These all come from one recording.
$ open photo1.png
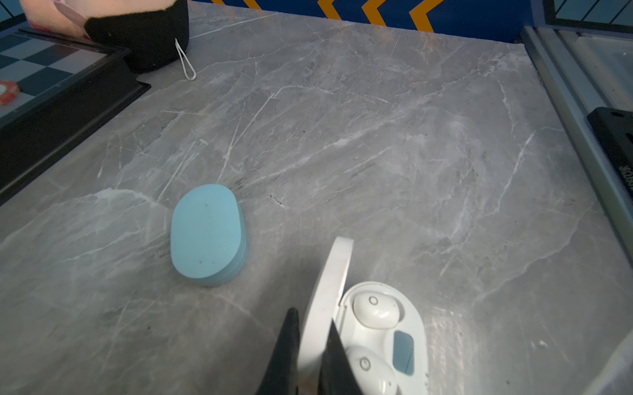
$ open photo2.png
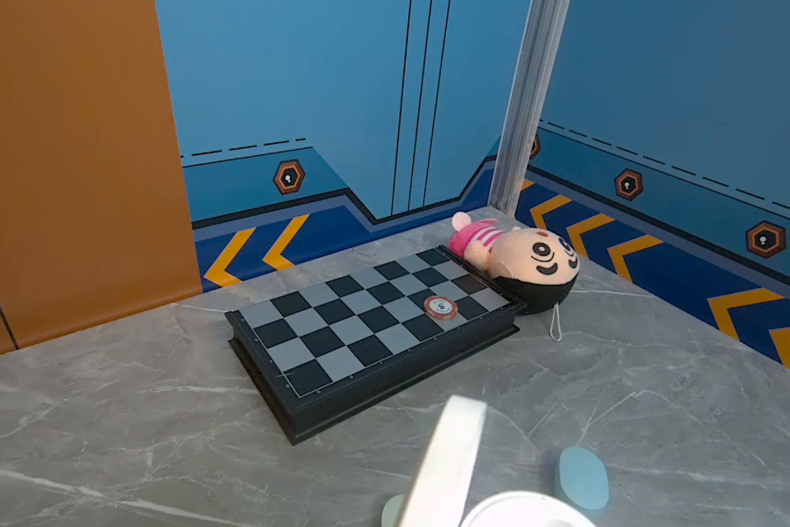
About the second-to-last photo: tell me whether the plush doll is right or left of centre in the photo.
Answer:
left
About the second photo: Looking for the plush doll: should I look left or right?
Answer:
right
